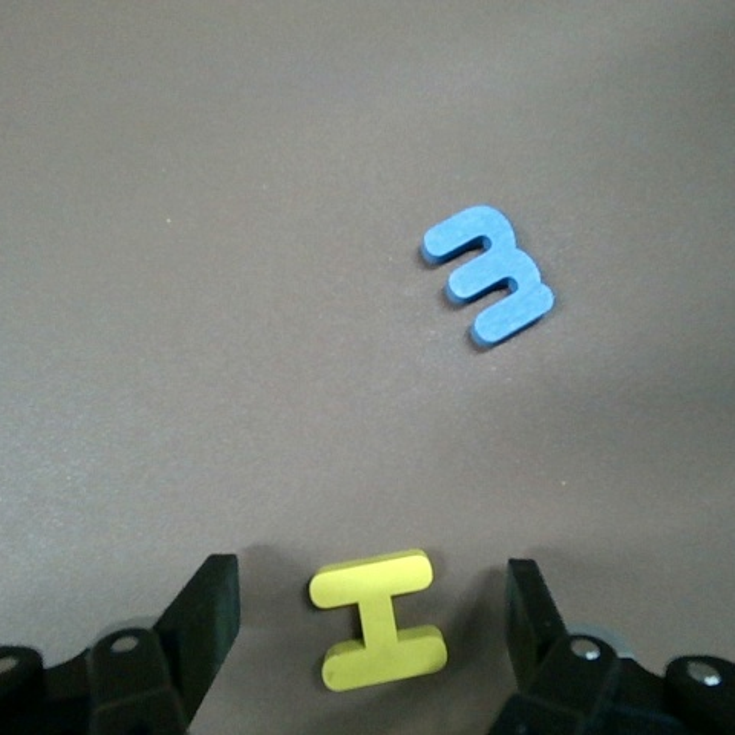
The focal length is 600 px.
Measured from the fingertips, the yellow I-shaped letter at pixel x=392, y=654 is 0.8 inches away.
